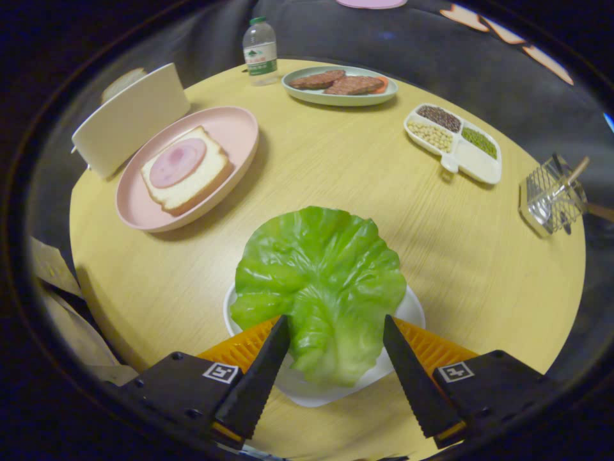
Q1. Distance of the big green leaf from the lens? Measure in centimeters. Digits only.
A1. 13.8

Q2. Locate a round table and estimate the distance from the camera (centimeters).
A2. <325, 192>, 20.1 centimeters

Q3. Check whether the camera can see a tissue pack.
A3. no

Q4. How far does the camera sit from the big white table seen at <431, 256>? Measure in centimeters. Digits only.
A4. big white table not visible

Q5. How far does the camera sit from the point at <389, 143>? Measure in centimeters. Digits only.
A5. 22.6

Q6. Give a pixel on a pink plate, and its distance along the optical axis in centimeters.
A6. <235, 128>, 22.9 centimeters

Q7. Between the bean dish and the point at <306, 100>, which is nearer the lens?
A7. bean dish

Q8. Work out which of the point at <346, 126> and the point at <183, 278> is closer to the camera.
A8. point at <183, 278>

